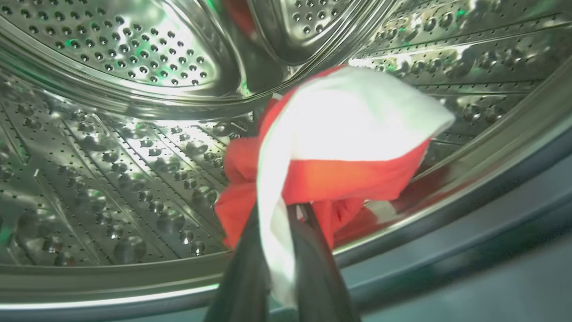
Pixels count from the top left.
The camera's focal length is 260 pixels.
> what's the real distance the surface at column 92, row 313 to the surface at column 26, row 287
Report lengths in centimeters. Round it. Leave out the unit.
5
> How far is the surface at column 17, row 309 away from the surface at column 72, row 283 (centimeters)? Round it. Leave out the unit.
3
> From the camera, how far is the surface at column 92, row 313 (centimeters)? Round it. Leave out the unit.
15
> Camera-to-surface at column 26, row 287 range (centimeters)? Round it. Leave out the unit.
15
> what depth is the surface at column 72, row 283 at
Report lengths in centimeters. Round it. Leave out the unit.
16
